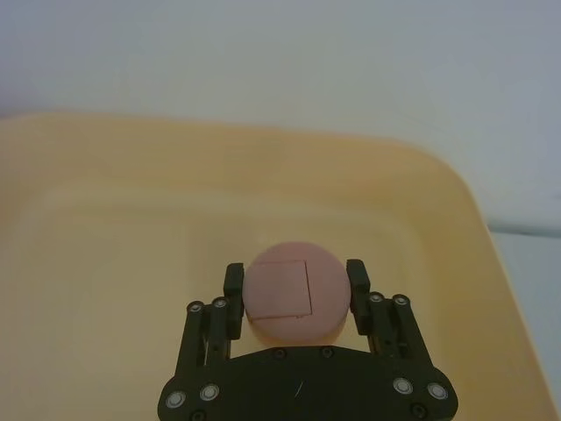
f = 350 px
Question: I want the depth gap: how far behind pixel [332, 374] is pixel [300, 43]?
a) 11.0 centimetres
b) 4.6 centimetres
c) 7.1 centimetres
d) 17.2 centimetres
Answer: a)

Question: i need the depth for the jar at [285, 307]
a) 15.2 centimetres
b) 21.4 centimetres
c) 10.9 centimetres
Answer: a)

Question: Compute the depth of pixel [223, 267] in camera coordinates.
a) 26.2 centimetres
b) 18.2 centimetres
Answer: a)

